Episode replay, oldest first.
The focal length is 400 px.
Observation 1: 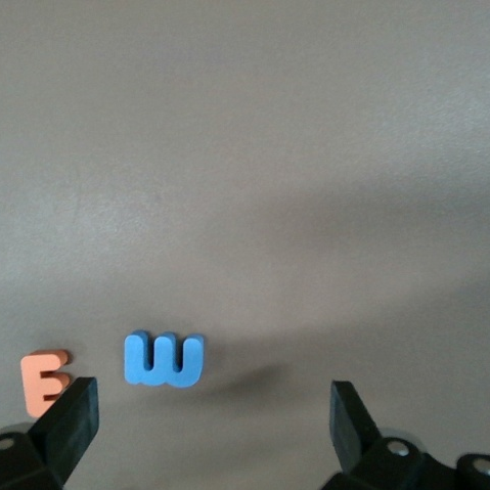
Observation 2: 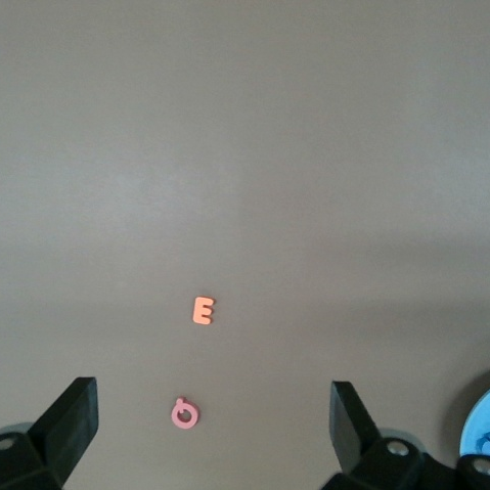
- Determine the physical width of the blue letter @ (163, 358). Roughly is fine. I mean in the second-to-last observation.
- The blue letter @ (163, 358): about 1 inch.
